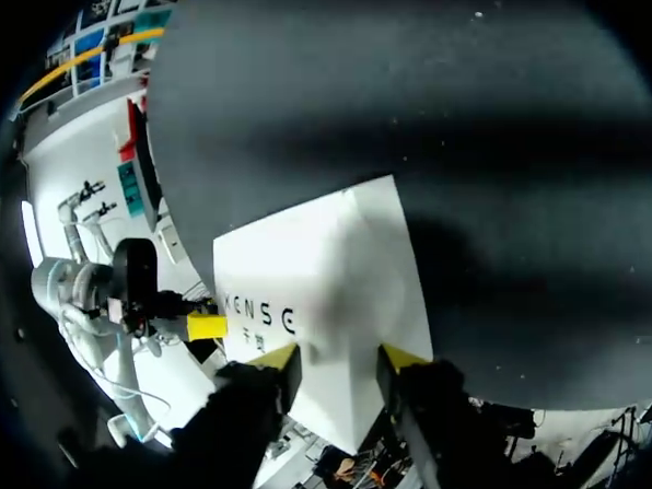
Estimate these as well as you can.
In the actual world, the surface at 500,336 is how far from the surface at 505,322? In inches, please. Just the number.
0.5
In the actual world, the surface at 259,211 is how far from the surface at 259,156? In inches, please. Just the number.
2.3
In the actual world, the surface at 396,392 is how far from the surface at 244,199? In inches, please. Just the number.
8.9
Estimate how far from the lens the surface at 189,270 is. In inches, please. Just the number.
106.5
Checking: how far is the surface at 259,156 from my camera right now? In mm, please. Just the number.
186
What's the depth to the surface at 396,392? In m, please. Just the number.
0.069
